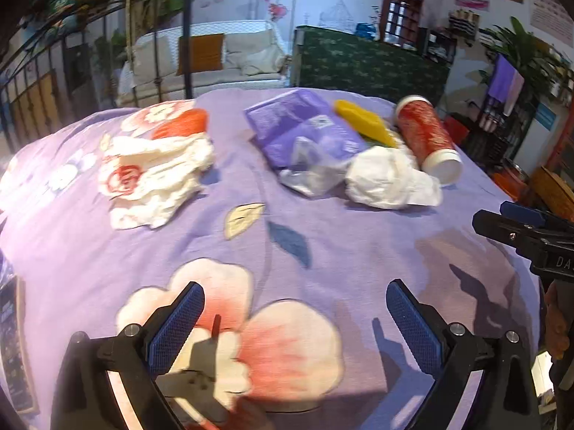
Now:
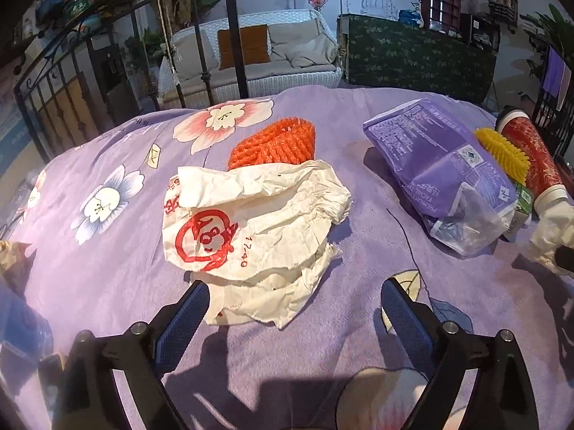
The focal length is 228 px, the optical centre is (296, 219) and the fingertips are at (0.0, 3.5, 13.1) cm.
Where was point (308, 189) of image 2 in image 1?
[189, 150]
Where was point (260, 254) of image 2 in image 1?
[150, 185]
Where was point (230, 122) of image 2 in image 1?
[161, 116]
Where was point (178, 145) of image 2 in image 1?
[123, 133]
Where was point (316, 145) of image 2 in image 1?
[208, 127]
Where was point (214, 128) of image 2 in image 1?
[150, 121]
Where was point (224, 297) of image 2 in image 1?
[127, 210]
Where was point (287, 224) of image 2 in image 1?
[169, 169]
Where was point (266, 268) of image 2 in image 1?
[151, 191]
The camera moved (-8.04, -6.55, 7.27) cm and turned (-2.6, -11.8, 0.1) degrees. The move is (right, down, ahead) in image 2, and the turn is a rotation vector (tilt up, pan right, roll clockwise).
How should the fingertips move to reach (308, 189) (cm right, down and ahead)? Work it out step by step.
Same point in image 1: (189, 150)
Lens distortion: too large to triangulate
Depth ≈ 16.2 cm
Right of the camera = (x - centre x) · depth / focal length = (308 - 296) · 16.2 / 228 = 0.9 cm
Down from the camera = (y - centre y) · depth / focal length = (189 - 219) · 16.2 / 228 = -2.1 cm
Offset = (right, down, depth) - fingertips = (0.9, -2.1, 16.2) - (0.0, 3.5, 13.1) = (0.9, -5.6, 3.1) cm
Would closing now pinch that exact spot? no
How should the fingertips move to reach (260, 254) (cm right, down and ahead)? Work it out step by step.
Same point in image 1: (150, 185)
Lens distortion: too large to triangulate
Depth ≈ 14.0 cm
Right of the camera = (x - centre x) · depth / focal length = (260 - 296) · 14.0 / 228 = -2.2 cm
Down from the camera = (y - centre y) · depth / focal length = (254 - 219) · 14.0 / 228 = 2.1 cm
Offset = (right, down, depth) - fingertips = (-2.2, 2.1, 14.0) - (0.0, 3.5, 13.1) = (-2.2, -1.4, 0.9) cm
Would closing now pinch that exact spot? maybe
